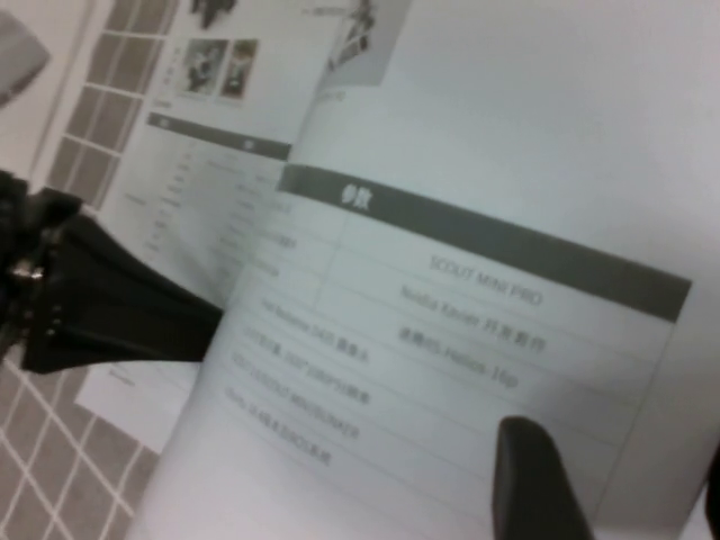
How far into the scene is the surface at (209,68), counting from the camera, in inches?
Depth: 14.0in.

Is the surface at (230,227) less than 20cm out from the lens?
Nope

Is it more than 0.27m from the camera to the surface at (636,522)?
Nope

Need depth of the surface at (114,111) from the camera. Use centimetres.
43.6cm.

